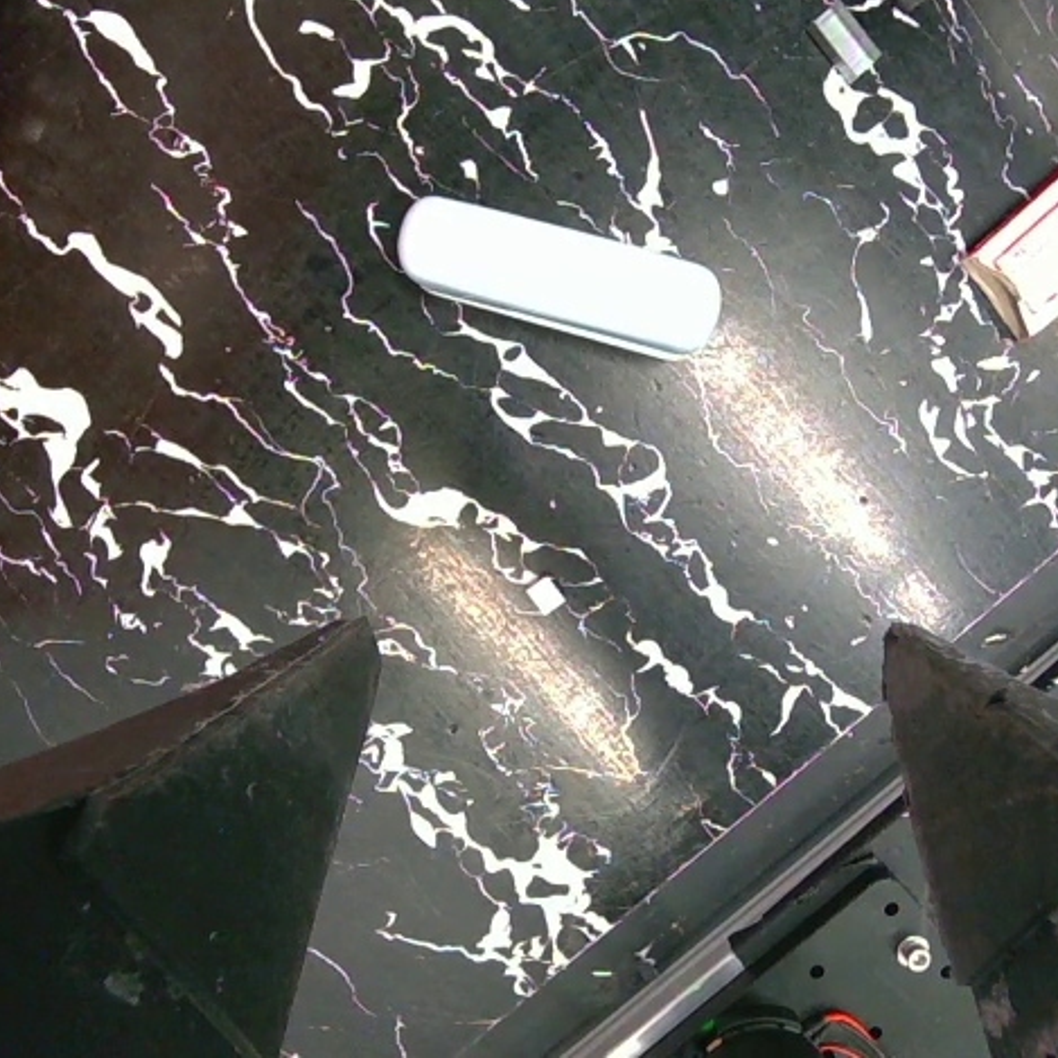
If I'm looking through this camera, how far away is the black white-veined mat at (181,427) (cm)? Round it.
31 cm

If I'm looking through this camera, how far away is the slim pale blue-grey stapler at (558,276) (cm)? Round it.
27 cm

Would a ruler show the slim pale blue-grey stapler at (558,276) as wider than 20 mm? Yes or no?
Yes

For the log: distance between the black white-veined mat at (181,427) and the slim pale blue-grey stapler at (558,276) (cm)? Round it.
15 cm

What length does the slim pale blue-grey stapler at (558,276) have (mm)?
104 mm

